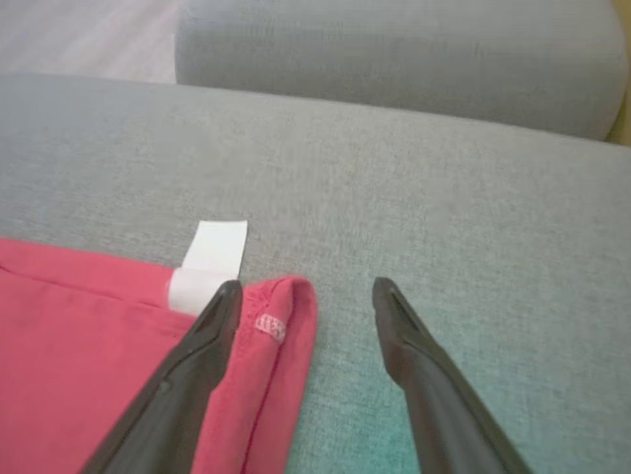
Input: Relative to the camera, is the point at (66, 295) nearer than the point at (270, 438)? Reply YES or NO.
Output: NO.
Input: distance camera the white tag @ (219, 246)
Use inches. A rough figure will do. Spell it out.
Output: Six inches.
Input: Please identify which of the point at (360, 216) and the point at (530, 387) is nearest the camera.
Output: The point at (530, 387).
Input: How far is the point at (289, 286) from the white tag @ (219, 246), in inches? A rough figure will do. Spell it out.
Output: Two inches.
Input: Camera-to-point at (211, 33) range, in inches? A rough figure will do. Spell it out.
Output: Sixteen inches.
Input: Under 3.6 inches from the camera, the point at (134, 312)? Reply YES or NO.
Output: NO.
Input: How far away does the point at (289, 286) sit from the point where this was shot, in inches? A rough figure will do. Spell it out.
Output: Five inches.
